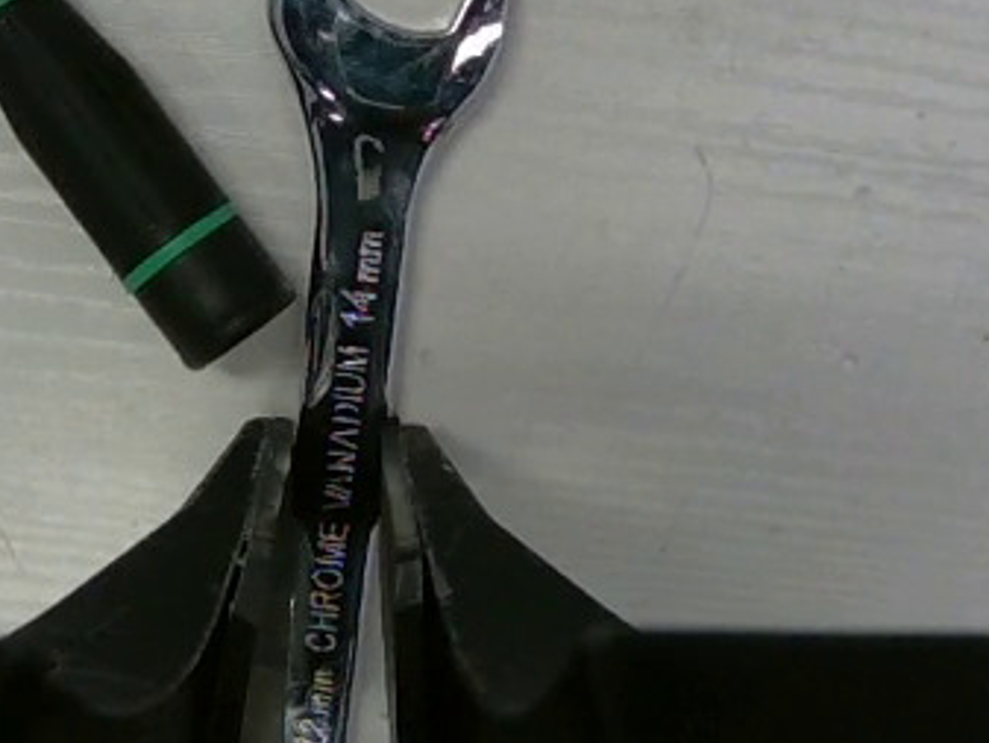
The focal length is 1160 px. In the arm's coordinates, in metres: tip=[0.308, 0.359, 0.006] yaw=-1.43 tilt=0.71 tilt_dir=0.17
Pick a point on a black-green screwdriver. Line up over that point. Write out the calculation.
Black-green screwdriver: at (83, 110)
Where the gripper would land: (336, 451)
Error right in the image ≈ -0.027 m
Error up in the image ≈ 0.043 m
Image right, in the arm's axes = (cos(yaw), sin(yaw)) = (cos(-1.43), sin(-1.43)) = (0.140, -0.990)
Image up, in the arm's axes = (-sin(yaw), cos(yaw)) = (0.990, 0.140)
Move = error right * image right + error up * image up = -0.027 * (0.140, -0.990) + 0.043 * (0.990, 0.140) = (0.039, 0.033) m
Target = tip + move = (0.308, 0.359) + (0.039, 0.033) = (0.347, 0.392) m
Distance to move = sqrt(0.039^2 + 0.033^2) = 0.051 m
Lined up before moving (within 0.02 m)? 0.051 >= 0.02, so no
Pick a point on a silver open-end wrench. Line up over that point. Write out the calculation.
Silver open-end wrench: at (382, 86)
Where the gripper would land: (336, 451)
Error right in the image ≈ 0.006 m
Error up in the image ≈ 0.046 m
Image right, in the arm's axes = (cos(yaw), sin(yaw)) = (cos(-1.43), sin(-1.43)) = (0.140, -0.990)
Image up, in the arm's axes = (-sin(yaw), cos(yaw)) = (0.990, 0.140)
Move = error right * image right + error up * image up = 0.006 * (0.140, -0.990) + 0.046 * (0.990, 0.140) = (0.046, 0.001) m
Target = tip + move = (0.308, 0.359) + (0.046, 0.001) = (0.354, 0.360) m
Distance to move = sqrt(0.046^2 + 0.001^2) = 0.046 m
Lined up before moving (within 0.02 m)? 0.046 >= 0.02, so no
